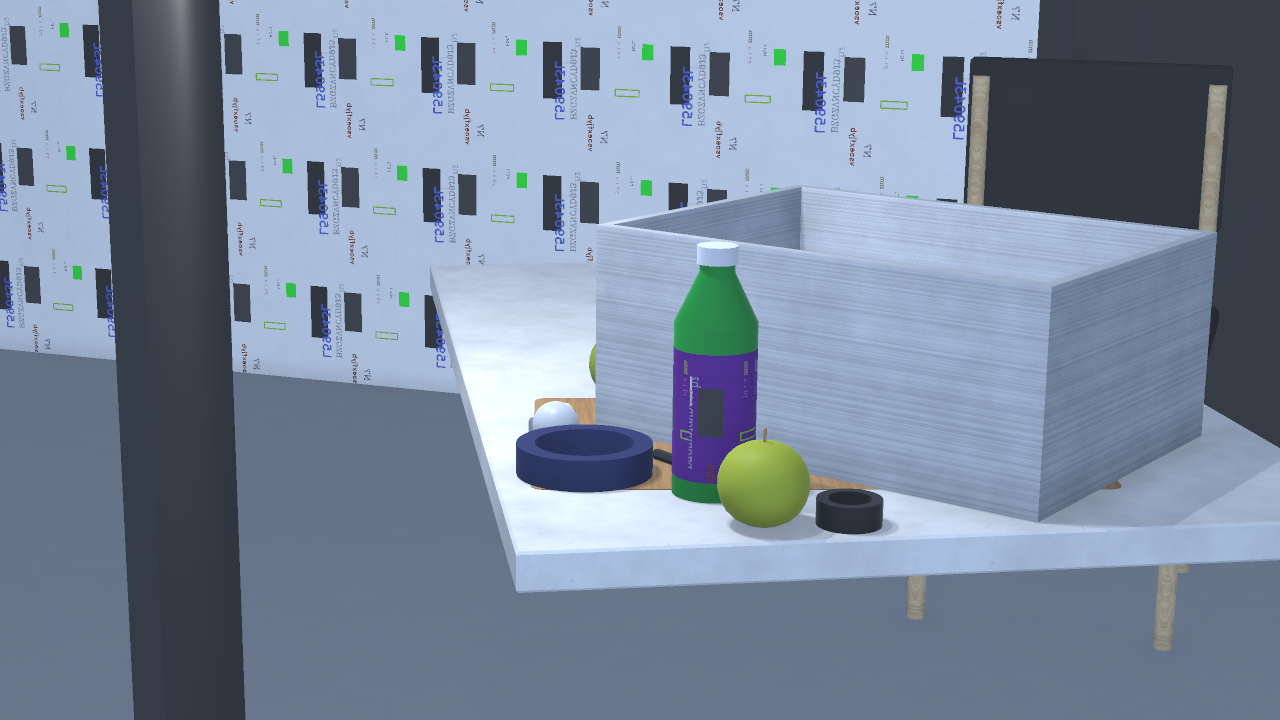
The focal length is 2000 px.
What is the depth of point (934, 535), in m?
1.388
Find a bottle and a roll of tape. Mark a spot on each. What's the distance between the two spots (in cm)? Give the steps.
Bottle: pixel (712, 374), depth ≈ 142.9 cm
Roll of tape: pixel (584, 472), depth ≈ 147.2 cm
Gap across the image ≈ 11.8 cm
Depth gap = 147.2 − 142.9 = 4.3 cm
Straight-line distance = √(gap across the image² + depth gap²) = √(11.8² + 4.3²) = 12.6 cm
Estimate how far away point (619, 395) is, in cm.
162.9
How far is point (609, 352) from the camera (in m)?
1.628
